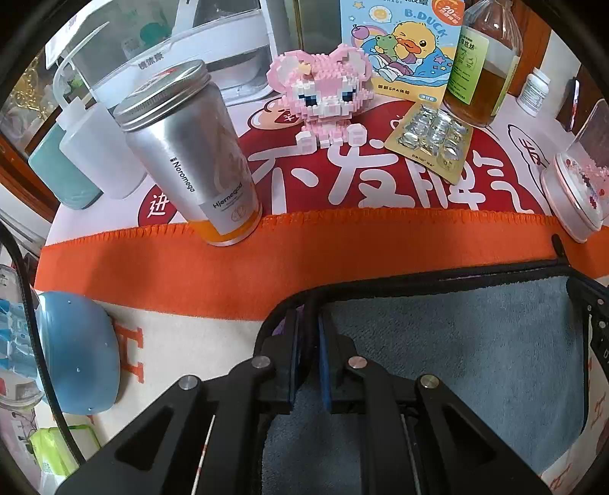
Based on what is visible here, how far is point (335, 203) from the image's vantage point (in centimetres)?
16.3

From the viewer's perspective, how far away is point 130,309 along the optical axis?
0.15m

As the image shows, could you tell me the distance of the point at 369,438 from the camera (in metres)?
0.04

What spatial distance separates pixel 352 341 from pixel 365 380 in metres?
0.03

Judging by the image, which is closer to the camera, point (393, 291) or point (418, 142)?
point (393, 291)

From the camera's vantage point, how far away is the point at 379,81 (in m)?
0.20

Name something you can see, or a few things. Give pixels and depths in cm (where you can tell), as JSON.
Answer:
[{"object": "silver can", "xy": [190, 152], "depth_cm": 9.1}, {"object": "duck box", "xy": [400, 45]}, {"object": "blue bowl", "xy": [76, 354]}, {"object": "amber bottle", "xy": [483, 64]}, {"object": "orange-and-cream blanket", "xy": [228, 266], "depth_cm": 15.2}, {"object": "blister pack", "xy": [430, 137], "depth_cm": 17.5}]

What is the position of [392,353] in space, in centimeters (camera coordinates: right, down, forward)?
(4.9, 5.1, 11.3)

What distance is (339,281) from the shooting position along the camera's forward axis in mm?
141

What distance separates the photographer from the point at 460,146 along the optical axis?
0.560ft

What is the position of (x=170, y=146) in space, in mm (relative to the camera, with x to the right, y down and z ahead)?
(-59, -50, 83)

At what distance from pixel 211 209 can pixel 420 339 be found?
0.14 m

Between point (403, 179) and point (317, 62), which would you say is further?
point (403, 179)

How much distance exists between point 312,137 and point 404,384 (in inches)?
6.93

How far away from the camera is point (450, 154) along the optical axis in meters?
0.17

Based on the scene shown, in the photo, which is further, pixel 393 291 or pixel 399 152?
pixel 399 152

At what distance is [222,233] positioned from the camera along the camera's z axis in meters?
0.14

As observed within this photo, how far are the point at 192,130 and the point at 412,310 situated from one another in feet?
0.47
